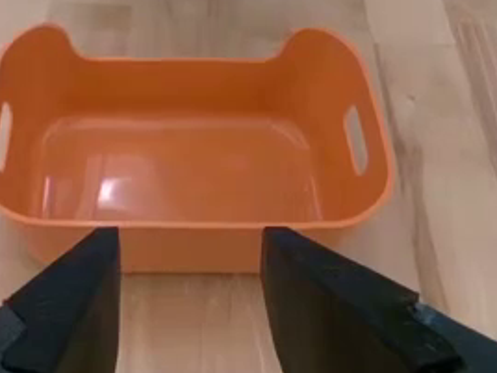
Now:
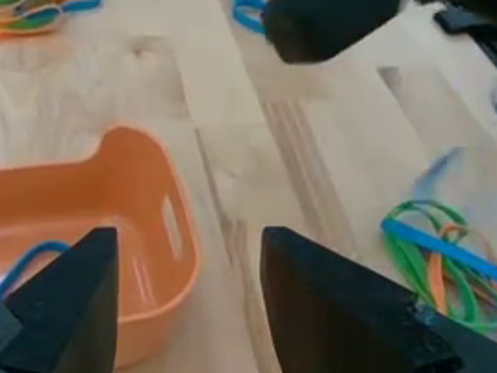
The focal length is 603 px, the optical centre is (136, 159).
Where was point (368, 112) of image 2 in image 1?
out of view
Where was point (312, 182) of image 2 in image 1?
out of view
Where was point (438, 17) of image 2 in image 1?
out of view
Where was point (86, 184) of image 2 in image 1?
[260, 86]
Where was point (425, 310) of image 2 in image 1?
on the gripper
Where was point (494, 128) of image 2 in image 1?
out of view
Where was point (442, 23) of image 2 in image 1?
out of view
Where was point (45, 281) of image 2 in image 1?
on the gripper
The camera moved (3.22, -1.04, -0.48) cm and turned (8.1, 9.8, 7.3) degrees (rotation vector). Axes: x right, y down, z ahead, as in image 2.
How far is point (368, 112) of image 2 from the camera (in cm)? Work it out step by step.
Same point in image 1: out of view, so can't triangulate
Depth ≈ 38.9 cm
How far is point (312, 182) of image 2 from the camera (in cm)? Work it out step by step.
Same point in image 1: out of view, so can't triangulate
Depth ≈ 34.4 cm
